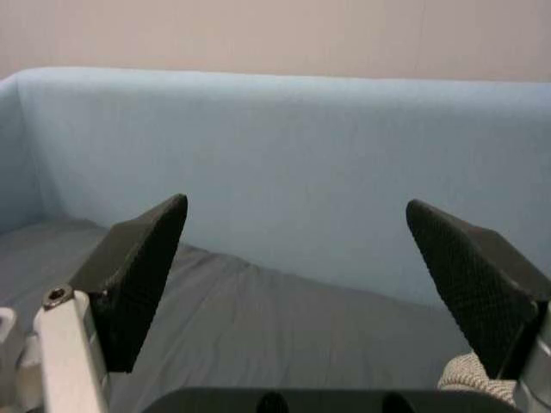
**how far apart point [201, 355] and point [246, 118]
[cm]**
approx. 35 cm

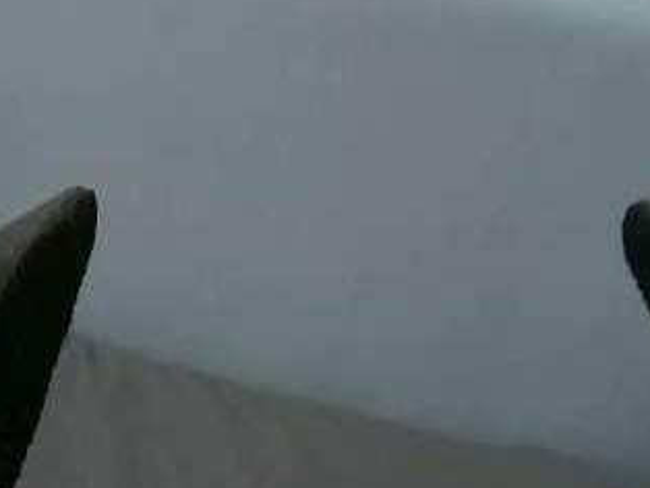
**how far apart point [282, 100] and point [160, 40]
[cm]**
approx. 10 cm

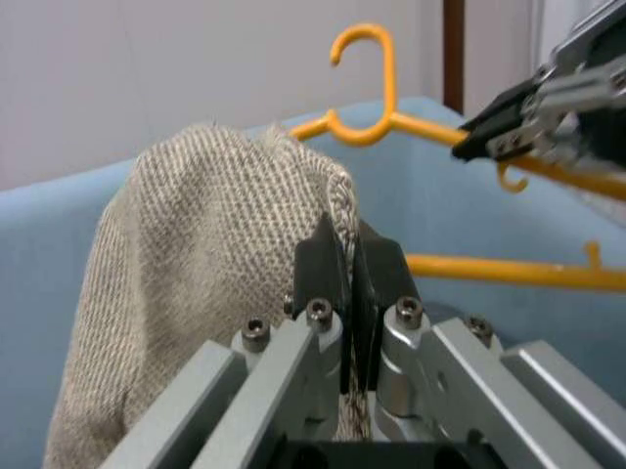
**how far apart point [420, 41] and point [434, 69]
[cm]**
approx. 7 cm

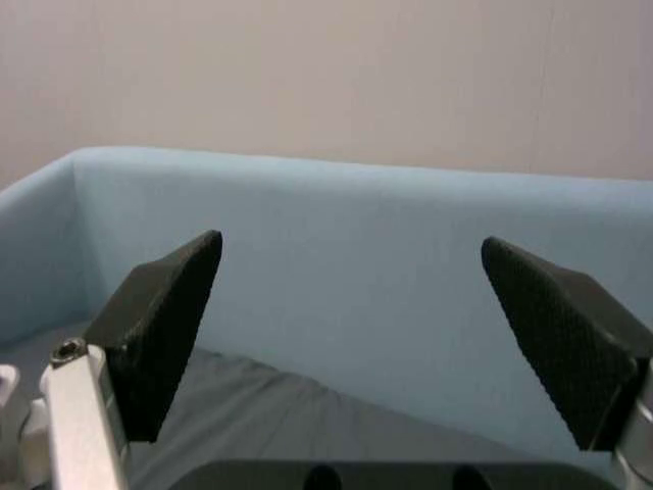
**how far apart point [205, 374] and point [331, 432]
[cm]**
approx. 27 cm

